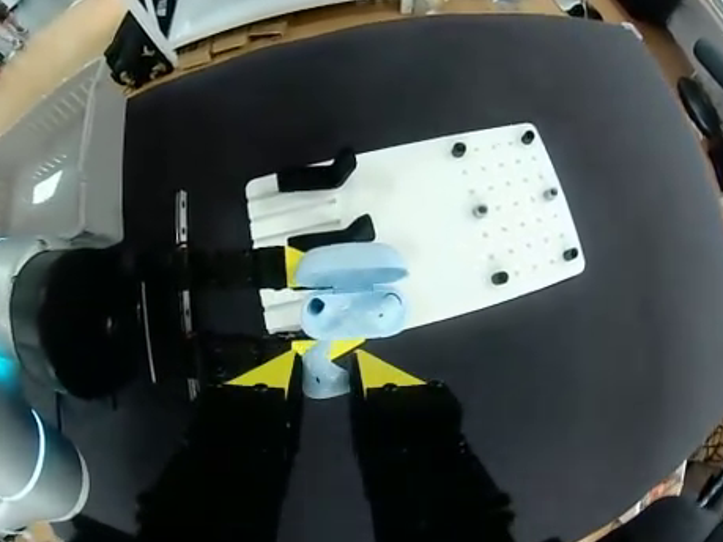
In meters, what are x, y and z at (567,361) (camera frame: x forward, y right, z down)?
(0.262, 0.194, 0.090)

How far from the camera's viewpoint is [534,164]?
0.285 meters

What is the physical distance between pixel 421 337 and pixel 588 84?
379 millimetres

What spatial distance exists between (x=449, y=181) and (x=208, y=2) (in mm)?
1653

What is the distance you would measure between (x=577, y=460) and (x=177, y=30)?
73.83 inches

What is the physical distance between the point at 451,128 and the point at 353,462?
0.321 m

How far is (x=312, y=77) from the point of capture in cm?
31.1

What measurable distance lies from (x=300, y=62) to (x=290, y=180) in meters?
0.166

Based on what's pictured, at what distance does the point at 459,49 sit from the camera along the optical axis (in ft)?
1.026

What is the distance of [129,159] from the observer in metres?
0.305

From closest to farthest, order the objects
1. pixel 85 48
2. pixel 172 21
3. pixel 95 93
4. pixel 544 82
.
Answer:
pixel 95 93
pixel 544 82
pixel 172 21
pixel 85 48

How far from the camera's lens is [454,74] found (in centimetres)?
30.7

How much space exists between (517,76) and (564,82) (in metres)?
0.071

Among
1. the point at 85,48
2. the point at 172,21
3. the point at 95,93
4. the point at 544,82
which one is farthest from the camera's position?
the point at 85,48

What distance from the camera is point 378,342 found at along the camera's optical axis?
0.887 feet

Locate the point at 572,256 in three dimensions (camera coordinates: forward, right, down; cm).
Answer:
(26.8, 19.9, -0.9)

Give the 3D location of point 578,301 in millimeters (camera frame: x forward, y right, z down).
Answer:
(269, 208, 35)

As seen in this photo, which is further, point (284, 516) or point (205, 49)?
point (205, 49)

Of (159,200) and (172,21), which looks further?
(172,21)

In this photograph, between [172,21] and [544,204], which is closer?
[544,204]

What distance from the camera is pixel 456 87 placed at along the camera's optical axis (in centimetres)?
30.4

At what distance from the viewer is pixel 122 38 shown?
105.2 centimetres

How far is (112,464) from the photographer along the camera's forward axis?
0.250 meters
